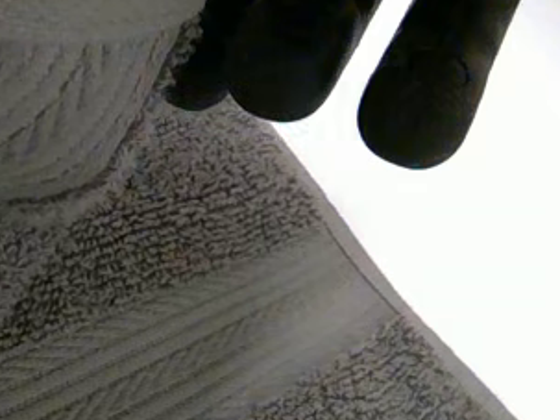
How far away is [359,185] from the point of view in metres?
0.33

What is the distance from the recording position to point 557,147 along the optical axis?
436mm

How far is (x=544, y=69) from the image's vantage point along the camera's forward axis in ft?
1.61

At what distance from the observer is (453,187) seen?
1.179 feet

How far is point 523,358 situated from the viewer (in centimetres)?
31.7

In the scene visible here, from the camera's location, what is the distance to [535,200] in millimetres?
390

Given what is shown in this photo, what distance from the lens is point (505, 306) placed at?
329mm
